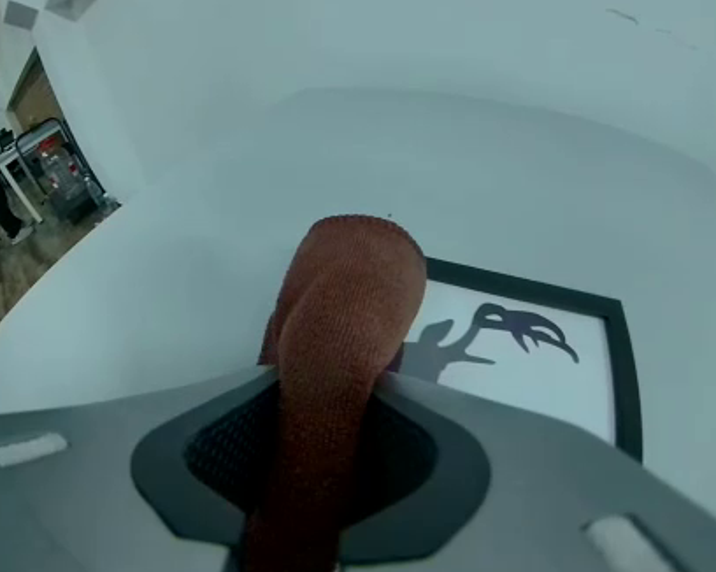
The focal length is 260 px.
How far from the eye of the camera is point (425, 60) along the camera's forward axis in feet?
1.538

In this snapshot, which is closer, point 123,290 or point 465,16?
point 123,290

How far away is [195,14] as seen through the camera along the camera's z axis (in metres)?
0.464

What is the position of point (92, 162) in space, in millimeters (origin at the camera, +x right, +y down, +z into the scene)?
(-1956, -840, 1237)

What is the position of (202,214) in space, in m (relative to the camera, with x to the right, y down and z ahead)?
(-0.172, -0.075, 0.254)

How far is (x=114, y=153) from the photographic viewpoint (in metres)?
1.083

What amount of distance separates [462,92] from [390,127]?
0.305 meters

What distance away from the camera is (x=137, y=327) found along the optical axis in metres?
0.180

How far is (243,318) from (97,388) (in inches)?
5.50

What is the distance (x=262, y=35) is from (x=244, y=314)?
2.604ft

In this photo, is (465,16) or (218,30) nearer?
(465,16)

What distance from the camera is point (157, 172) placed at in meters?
1.064

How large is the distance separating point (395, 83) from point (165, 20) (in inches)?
34.04

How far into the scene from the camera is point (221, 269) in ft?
0.688

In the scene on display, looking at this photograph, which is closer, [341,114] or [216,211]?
[216,211]

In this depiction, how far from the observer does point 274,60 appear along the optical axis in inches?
21.87

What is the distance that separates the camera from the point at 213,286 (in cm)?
20.0
